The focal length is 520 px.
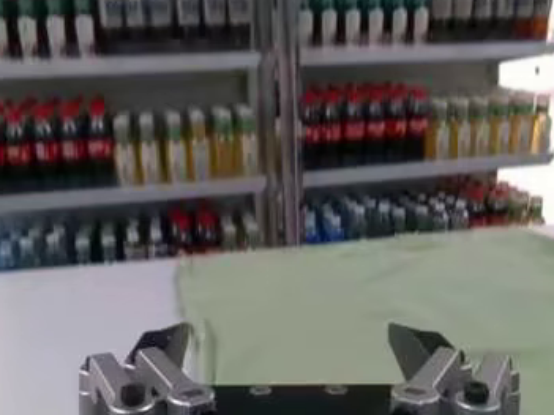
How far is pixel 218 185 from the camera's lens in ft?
3.556

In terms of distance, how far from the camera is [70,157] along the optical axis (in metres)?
1.003

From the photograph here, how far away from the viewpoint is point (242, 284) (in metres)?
0.532

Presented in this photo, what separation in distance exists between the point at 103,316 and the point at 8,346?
82mm

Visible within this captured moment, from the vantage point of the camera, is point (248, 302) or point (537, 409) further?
point (248, 302)

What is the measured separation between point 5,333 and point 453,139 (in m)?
1.044

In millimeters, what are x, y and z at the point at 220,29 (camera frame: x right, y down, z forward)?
(-118, -365, 1065)

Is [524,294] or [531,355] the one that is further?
[524,294]

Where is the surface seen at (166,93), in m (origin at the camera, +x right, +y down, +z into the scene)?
(-0.267, -0.272, 1.243)

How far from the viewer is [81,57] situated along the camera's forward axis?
987 mm

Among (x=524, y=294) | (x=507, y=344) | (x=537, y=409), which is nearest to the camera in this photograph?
(x=537, y=409)

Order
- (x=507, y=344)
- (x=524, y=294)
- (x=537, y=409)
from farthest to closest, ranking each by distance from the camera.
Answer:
(x=524, y=294) > (x=507, y=344) > (x=537, y=409)

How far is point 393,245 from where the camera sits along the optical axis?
62.2 centimetres

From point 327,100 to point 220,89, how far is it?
279 mm

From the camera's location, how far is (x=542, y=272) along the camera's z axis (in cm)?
56.2

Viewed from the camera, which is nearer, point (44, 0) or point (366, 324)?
point (366, 324)

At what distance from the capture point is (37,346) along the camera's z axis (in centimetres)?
42.8

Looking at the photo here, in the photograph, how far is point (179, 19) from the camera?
103.1cm

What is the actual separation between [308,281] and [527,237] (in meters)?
0.298

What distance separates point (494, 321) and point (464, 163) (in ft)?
2.613

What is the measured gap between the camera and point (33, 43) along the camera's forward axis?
3.144 ft

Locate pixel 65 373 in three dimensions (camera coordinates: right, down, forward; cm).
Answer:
(-16.6, 12.9, 39.8)

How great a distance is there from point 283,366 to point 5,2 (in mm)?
905
